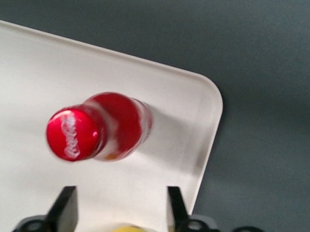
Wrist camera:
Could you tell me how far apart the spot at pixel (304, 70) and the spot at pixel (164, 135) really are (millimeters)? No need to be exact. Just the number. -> 164
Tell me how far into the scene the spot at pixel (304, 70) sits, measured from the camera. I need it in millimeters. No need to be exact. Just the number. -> 309
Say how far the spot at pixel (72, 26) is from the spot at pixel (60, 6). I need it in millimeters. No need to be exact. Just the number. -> 28
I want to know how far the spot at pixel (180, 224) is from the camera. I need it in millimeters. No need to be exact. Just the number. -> 110
